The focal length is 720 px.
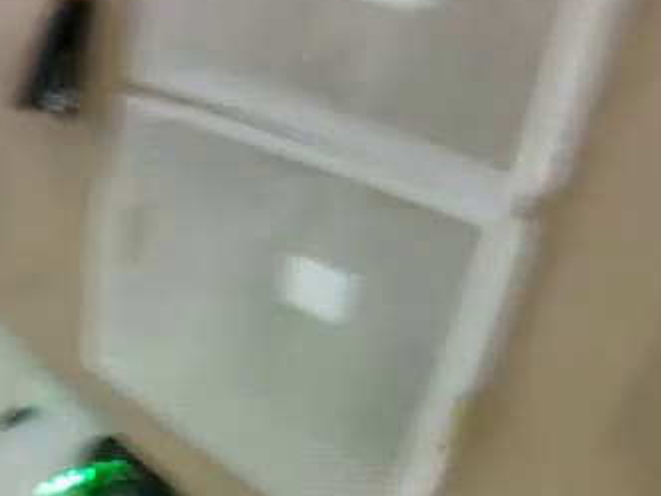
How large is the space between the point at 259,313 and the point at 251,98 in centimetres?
16.9

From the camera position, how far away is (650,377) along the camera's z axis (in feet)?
1.202

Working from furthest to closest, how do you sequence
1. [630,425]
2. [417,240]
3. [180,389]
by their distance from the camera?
[180,389]
[417,240]
[630,425]

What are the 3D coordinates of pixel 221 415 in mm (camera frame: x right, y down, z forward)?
(-77, 119, 501)

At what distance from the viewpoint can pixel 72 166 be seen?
2.161ft

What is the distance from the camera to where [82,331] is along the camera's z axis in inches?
26.60

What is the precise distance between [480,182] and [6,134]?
564mm

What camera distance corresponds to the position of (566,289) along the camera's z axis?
0.393 metres

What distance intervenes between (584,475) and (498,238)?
6.35 inches

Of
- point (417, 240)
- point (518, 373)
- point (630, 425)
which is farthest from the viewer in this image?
point (417, 240)

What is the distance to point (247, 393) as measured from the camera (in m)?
0.532

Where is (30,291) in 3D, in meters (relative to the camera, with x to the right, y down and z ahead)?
(-0.319, 0.041, 0.726)

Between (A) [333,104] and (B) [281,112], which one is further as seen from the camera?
(A) [333,104]

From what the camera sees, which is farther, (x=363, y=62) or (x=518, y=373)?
(x=363, y=62)

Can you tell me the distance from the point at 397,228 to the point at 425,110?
76 millimetres

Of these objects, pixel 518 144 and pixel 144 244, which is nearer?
pixel 518 144

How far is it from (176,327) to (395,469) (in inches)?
8.77

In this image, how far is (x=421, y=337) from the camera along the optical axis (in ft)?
1.478

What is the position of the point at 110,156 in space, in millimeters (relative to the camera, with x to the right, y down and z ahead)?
(-194, -85, 623)

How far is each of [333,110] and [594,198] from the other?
18.1 cm

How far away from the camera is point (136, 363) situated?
1.786 feet

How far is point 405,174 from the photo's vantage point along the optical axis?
366 mm

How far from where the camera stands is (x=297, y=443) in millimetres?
488
